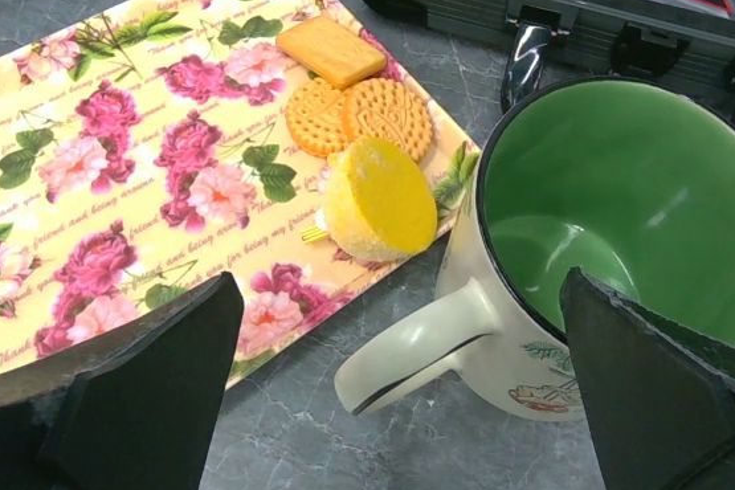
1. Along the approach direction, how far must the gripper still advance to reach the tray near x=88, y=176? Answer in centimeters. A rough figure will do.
11 cm
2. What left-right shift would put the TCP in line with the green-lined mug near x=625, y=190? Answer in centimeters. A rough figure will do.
9 cm to the right
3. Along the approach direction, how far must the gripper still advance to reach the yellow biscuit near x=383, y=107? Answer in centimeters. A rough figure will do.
14 cm
